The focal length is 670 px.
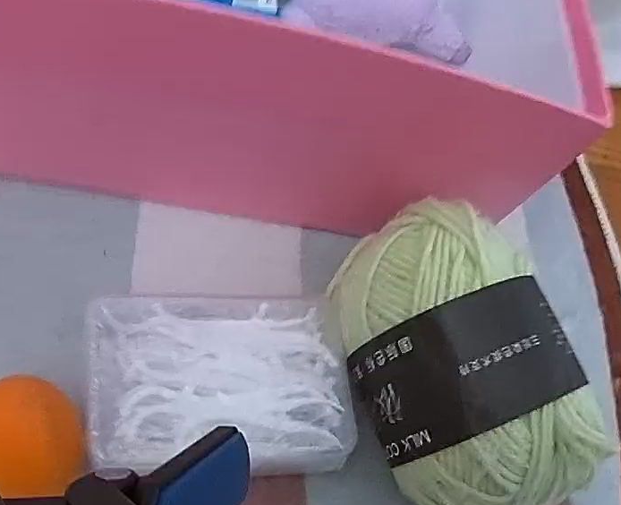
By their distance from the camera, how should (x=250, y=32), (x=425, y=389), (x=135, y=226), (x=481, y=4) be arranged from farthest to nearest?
1. (x=481, y=4)
2. (x=135, y=226)
3. (x=425, y=389)
4. (x=250, y=32)

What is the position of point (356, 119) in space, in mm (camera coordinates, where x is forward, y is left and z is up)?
(213, -14, 43)

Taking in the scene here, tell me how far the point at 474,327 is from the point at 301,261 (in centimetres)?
9.3

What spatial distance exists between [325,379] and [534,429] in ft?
0.232

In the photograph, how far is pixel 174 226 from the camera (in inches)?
10.34

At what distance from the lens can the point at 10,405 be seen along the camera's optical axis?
18.0 cm

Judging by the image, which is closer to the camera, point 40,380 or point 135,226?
point 40,380

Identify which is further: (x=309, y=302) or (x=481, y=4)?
(x=481, y=4)

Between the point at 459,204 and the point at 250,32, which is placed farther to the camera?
the point at 459,204

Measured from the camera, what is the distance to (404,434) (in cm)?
20.7

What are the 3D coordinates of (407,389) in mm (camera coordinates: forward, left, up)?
(206, -30, -43)

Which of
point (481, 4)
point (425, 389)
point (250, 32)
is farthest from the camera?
point (481, 4)

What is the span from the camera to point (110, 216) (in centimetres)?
25.6

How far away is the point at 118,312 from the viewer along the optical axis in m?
0.211

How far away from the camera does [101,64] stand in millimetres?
190

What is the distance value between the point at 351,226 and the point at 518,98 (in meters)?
0.101

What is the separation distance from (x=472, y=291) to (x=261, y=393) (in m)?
0.075

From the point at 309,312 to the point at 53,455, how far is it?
0.326ft

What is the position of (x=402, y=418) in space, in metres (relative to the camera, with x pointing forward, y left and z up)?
(0.208, -0.029, -0.053)

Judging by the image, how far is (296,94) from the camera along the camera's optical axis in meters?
0.202

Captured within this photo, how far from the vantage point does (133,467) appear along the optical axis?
0.635 ft

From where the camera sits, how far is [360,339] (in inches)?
8.72

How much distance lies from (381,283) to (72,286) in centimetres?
11.5
